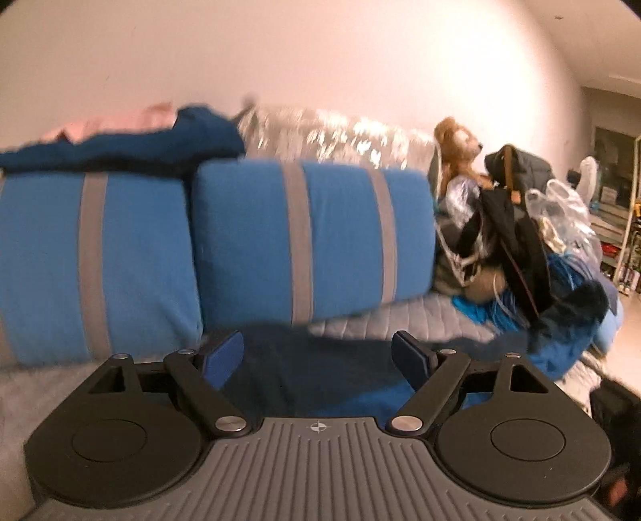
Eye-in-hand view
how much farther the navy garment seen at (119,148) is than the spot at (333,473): 351 millimeters
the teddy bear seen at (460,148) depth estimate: 954 millimeters
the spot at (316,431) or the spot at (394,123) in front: The spot at (316,431)
